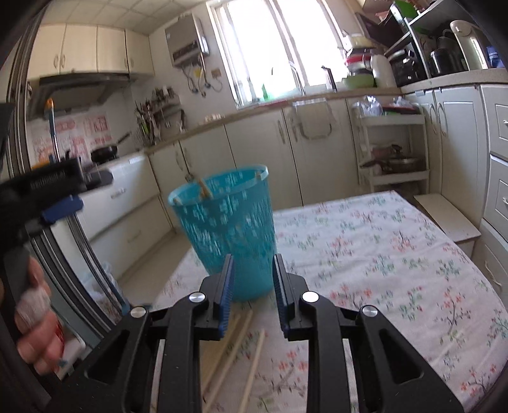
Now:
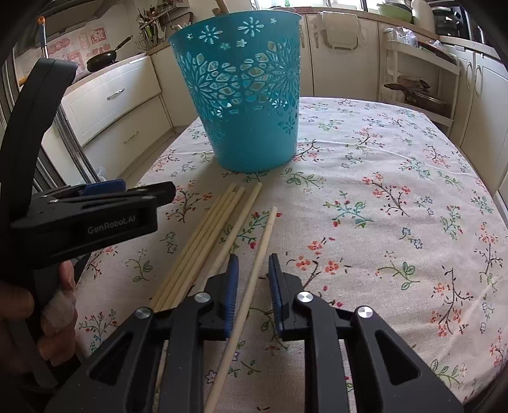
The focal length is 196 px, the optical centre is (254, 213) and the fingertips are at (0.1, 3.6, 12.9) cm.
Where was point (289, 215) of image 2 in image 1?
[273, 334]
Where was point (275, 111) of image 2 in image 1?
[255, 259]
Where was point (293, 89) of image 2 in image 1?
[268, 239]
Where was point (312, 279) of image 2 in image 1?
[289, 375]
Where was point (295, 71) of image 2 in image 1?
[268, 224]
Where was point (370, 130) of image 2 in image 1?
[342, 237]
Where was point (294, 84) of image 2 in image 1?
[268, 234]
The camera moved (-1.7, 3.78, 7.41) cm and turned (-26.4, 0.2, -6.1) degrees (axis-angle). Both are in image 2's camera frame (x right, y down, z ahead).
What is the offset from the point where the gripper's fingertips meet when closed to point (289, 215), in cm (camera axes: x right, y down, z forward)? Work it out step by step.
Same point in image 1: (273, 334)
Lens distortion: significant, but it mostly cancels in the depth
With the camera's turn undone = (273, 334) rotated by (26.4, -0.2, 6.1) degrees = (263, 232)
Parallax in x = 263 − 289 = -26 px
Pixels from centre = 263 − 254 = 9 px
Depth = (focal length × move right − pixels from centre × move ahead) ÷ parallax = (196 × (-1.7) − 9 × 7.41) ÷ (-26) = (-333.2 − 66.69) ÷ (-26) = -399.89 ÷ (-26) = 15.4 cm
Right of the camera = (x − centre x) × depth ÷ focal length = (289 − 254) × 15.4 ÷ 196 = 2.8 cm
Down from the camera = (y − centre y) × depth ÷ focal length = (215 − 213) × 15.4 ÷ 196 = 0.2 cm
From the fingertips = (right, down, depth) − fingertips = (2.8, 0.2, 15.4) − (0.1, 3.6, 12.9) = (2.7, -3.4, 2.5) cm
Would the fingertips close on that exact spot? no
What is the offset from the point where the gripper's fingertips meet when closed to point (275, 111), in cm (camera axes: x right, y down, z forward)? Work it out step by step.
Same point in image 1: (255, 259)
Lens distortion: too large to triangulate
Estimated depth ≈ 15.4 cm
Right of the camera ≈ 1.8 cm
Down from the camera ≈ -8.9 cm
From the fingertips = (right, down, depth) − fingertips = (1.8, -8.9, 15.4) − (0.1, 3.6, 12.9) = (1.7, -12.5, 2.5) cm
Would the fingertips close on that exact spot? no
